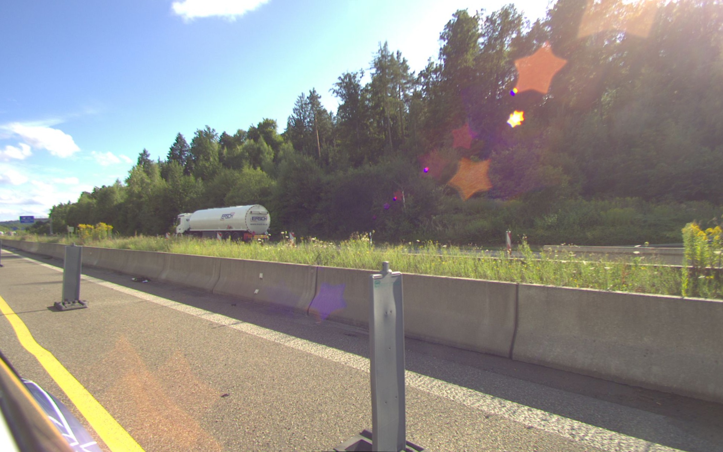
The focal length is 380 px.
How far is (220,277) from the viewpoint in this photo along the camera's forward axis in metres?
8.91

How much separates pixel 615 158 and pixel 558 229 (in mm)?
18304

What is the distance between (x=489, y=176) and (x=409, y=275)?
34.1m

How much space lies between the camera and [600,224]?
24.0m

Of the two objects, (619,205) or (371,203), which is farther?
(371,203)

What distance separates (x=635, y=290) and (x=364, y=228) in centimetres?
3133

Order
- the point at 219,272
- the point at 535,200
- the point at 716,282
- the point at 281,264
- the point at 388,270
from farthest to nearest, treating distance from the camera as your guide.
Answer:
the point at 535,200
the point at 219,272
the point at 281,264
the point at 388,270
the point at 716,282

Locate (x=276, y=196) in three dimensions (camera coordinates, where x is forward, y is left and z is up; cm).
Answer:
(4270, 895, 314)

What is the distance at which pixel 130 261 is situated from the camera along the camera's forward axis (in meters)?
13.5

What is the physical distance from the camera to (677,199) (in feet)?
89.3

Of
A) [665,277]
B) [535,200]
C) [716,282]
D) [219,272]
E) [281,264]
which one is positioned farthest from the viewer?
[535,200]

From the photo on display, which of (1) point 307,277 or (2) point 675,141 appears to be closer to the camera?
(1) point 307,277

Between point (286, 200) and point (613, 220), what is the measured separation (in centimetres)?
3061

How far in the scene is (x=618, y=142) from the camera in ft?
126

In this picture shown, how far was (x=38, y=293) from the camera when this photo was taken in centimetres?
941

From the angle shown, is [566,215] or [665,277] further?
[566,215]

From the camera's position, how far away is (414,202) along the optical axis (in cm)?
3284

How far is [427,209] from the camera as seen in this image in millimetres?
32606

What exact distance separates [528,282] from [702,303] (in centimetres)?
148

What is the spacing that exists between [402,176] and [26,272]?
26.9m

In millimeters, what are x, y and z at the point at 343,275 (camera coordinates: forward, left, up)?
(6220, 207, -809)

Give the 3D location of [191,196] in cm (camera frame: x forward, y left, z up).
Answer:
(6643, 2912, 494)

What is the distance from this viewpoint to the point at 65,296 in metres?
9.04
